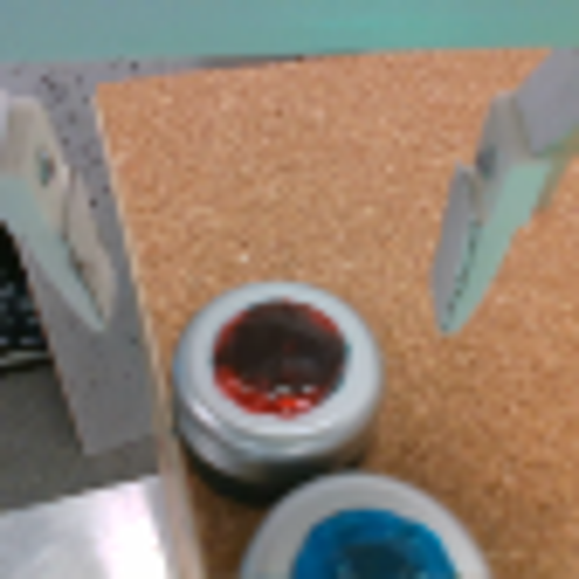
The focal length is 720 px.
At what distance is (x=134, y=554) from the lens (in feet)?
2.116

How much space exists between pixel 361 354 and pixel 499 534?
73 millimetres

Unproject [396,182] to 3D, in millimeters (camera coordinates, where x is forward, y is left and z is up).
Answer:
(337, -46, 50)

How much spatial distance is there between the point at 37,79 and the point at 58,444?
3.134 feet

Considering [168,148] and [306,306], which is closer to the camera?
[306,306]

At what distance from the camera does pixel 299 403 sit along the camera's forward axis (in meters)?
0.214

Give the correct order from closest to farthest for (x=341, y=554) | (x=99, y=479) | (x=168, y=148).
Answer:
(x=341, y=554) < (x=168, y=148) < (x=99, y=479)

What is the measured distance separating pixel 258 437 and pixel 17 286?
5.885 feet

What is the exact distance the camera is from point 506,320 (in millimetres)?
288

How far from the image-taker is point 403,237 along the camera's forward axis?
315 millimetres

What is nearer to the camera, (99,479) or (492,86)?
(492,86)

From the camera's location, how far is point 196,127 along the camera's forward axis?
13.94 inches

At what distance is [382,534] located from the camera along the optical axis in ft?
0.612

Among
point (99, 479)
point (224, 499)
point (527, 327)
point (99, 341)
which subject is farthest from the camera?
point (99, 479)

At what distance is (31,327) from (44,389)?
158mm

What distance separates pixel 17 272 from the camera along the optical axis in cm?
188.7

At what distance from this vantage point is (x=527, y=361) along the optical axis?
276 mm

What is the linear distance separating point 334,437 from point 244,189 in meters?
0.149

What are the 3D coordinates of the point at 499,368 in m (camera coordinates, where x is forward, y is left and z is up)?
(0.274, -0.076, -0.030)

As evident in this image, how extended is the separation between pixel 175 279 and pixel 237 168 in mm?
72

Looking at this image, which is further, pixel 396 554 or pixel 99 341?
pixel 99 341

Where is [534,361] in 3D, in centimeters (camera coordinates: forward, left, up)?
(27.7, -9.0, -2.7)

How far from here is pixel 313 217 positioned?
0.320 metres
